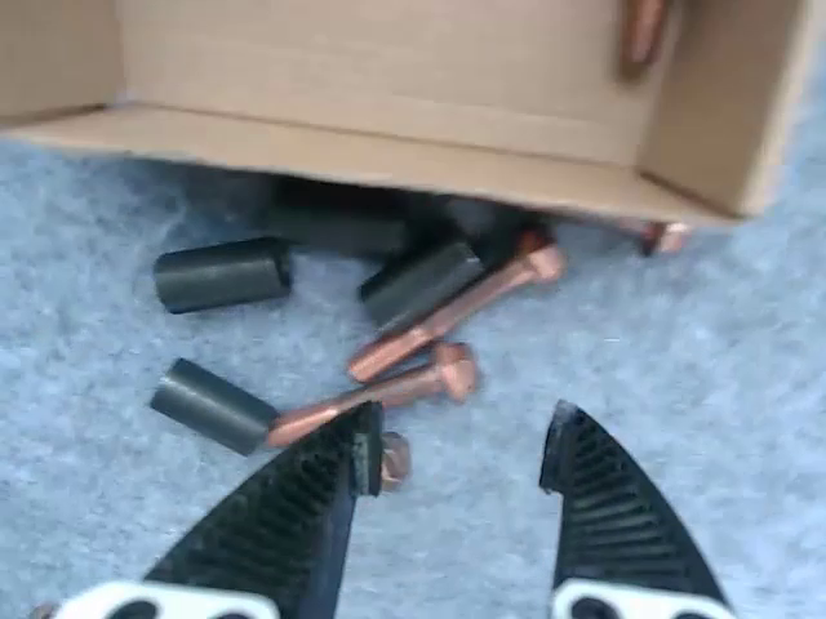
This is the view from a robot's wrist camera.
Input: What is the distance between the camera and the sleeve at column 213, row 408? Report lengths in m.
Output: Roughly 0.18 m
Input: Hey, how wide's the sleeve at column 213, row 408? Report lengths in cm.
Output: Roughly 2 cm
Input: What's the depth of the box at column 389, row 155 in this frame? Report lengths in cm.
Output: Roughly 13 cm
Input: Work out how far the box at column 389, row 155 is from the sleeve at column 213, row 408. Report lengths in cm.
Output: Roughly 10 cm
